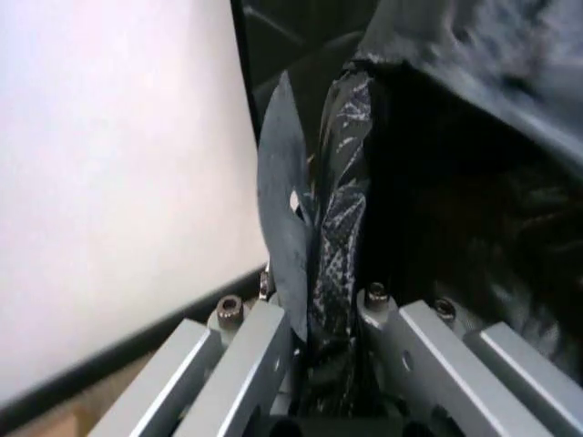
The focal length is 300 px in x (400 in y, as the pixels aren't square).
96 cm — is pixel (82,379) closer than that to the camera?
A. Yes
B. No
A. Yes
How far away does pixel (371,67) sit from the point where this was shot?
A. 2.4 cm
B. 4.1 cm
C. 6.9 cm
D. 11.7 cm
D. 11.7 cm
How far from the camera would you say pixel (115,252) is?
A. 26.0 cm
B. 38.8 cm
B. 38.8 cm
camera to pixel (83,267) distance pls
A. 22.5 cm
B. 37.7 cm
B. 37.7 cm
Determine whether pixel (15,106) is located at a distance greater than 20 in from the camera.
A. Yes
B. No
B. No
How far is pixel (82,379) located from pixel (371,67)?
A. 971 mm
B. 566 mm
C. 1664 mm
B. 566 mm
